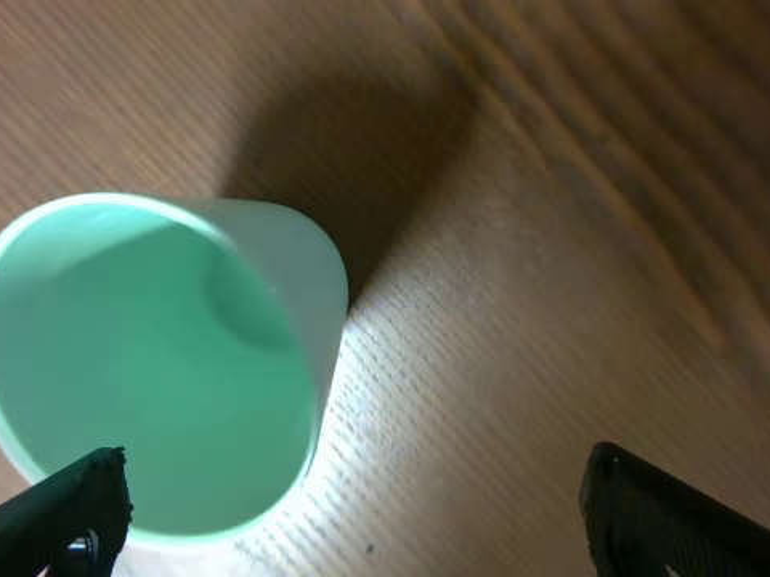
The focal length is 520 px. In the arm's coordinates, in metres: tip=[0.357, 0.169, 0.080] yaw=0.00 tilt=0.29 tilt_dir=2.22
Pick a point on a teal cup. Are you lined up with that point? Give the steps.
Teal cup: pixel (156, 306)
Going straight down, the gripper lands at: (386, 330)
Gap right in the picture ≈ -0.067 m
Gap up in the picture ≈ 0.013 m
Picture right, in the arm's axes = (cos(yaw), sin(yaw)) = (cos(0.00), sin(0.00)) = (1.000, 0.000)
Picture up, in the arm's axes = (-sin(yaw), cos(yaw)) = (0.000, 1.000)
Move = gap right × picture right + gap up × picture up = -0.067 × (1.000, 0.000) + 0.013 × (0.000, 1.000) = (-0.067, 0.013) m
Target = tip + move = (0.357, 0.169) + (-0.067, 0.013) = (0.290, 0.182) m
Length of the move = √((-0.067)² + 0.013²) = 0.068 m
Lined up (within 0.02 m)? 0.068 ≥ 0.02, so no
